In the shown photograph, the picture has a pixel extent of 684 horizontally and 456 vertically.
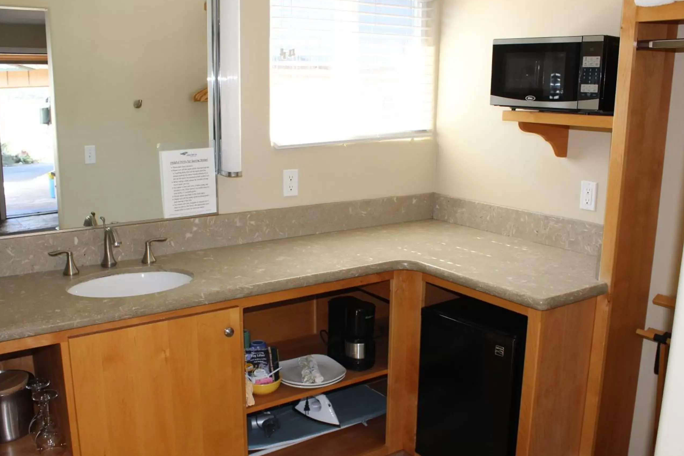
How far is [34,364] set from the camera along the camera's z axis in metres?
2.27

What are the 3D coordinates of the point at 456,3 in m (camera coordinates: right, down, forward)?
(0.52, -1.02, 3.03)

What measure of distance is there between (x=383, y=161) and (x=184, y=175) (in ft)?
3.19

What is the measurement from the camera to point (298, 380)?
251 centimetres

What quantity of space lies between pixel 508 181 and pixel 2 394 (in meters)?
2.08

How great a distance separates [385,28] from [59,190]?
1555mm

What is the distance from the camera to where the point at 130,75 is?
93.5 inches

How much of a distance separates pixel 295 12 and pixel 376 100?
550mm

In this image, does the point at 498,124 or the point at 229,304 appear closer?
the point at 229,304

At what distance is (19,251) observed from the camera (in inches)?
89.1

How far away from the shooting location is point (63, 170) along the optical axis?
231 cm

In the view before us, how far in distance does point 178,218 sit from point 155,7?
0.77m

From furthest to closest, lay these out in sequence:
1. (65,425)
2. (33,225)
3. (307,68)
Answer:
(307,68), (33,225), (65,425)

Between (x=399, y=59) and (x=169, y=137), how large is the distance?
1.16 meters

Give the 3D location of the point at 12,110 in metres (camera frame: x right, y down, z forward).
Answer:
(-1.07, -0.38, 2.18)

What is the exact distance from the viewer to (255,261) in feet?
8.03

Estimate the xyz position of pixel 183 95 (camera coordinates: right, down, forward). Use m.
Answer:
(-0.59, -0.49, 2.48)

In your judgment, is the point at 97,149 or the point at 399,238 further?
the point at 399,238

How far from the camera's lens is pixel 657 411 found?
2.37 meters

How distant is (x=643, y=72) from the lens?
2085 mm

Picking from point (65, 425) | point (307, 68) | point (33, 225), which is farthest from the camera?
point (307, 68)

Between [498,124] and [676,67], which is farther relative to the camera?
[498,124]

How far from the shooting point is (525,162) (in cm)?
278
